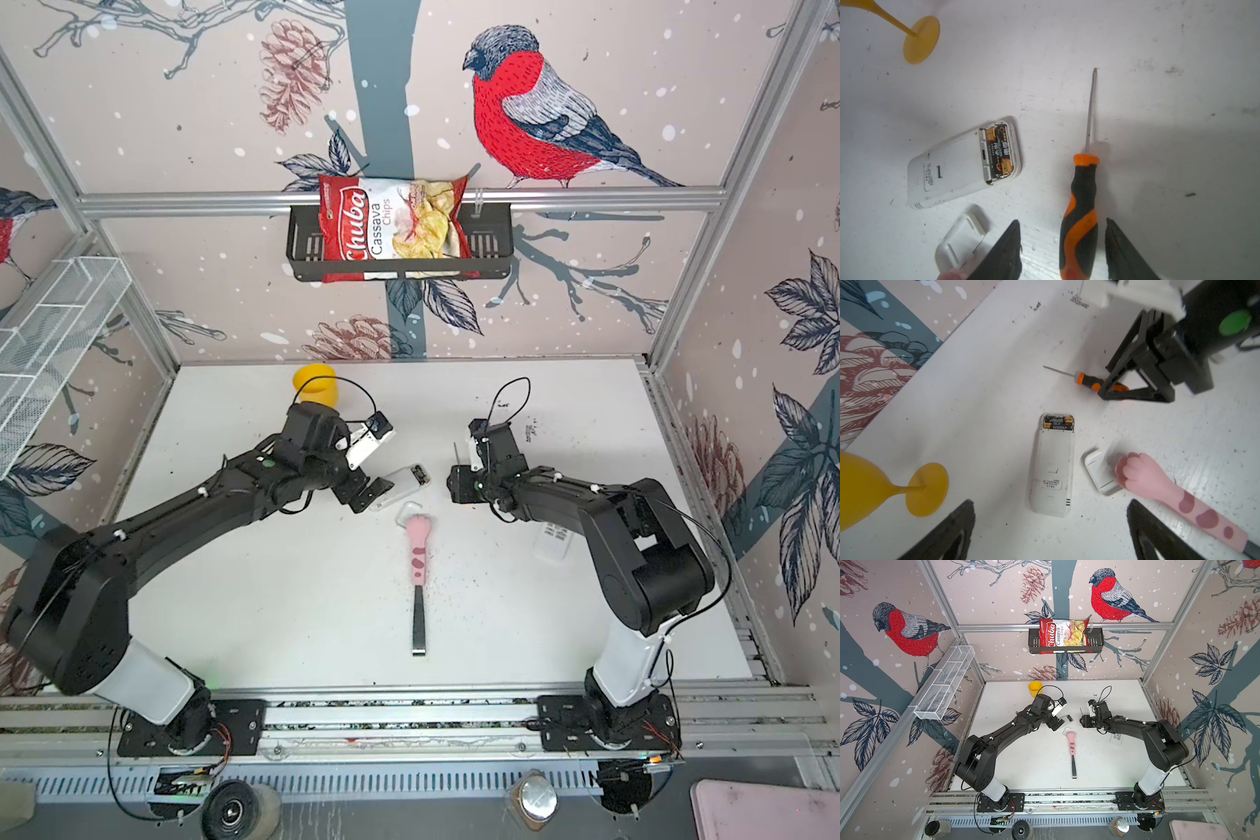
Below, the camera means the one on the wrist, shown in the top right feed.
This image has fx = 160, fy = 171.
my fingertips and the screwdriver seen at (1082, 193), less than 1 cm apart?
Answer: No.
